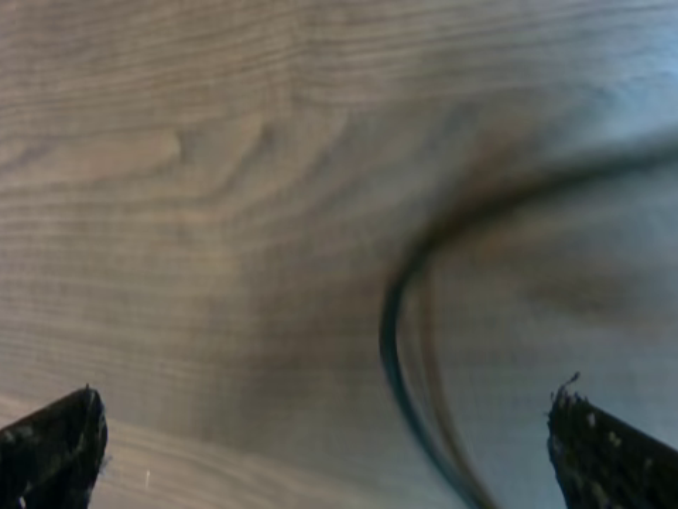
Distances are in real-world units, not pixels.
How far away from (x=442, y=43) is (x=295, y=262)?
0.257ft

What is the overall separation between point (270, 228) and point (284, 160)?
0.023 m

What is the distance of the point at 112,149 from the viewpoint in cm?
17.8

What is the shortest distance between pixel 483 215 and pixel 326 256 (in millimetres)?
50

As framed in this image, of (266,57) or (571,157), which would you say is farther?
(266,57)

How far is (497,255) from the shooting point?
12.6 centimetres

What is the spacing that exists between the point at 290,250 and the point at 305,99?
4.8 cm

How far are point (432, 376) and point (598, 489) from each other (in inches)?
2.40

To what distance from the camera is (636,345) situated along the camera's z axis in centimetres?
11.6

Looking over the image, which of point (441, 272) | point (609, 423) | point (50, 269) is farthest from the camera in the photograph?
point (50, 269)

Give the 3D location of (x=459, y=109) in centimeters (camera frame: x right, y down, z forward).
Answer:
(3.3, -3.9, 12.5)

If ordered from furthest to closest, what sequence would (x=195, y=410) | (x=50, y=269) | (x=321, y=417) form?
(x=50, y=269) → (x=195, y=410) → (x=321, y=417)

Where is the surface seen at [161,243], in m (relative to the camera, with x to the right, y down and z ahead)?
(-0.068, -0.004, 0.176)

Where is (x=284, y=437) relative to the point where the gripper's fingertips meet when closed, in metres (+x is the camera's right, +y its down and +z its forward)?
(-0.018, 0.032, 0.070)

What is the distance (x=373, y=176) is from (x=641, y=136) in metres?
0.068

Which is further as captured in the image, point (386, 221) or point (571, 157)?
point (386, 221)

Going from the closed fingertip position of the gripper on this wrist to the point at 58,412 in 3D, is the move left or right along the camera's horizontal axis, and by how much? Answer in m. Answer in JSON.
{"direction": "left", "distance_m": 0.047}

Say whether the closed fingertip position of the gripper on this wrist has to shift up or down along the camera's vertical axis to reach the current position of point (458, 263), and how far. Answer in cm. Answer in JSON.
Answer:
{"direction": "up", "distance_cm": 3.1}

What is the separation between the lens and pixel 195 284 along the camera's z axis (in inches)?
6.76

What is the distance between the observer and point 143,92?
0.551 ft

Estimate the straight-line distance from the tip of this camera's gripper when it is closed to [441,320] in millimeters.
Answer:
54

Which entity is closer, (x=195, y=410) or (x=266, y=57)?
(x=266, y=57)

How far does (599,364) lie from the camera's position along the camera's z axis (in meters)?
0.120

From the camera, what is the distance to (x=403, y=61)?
5.07 inches

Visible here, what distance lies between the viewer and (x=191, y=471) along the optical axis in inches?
7.39

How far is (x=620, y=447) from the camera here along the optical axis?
73 mm

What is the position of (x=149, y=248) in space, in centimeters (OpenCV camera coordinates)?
(-7.4, -0.2, 17.8)
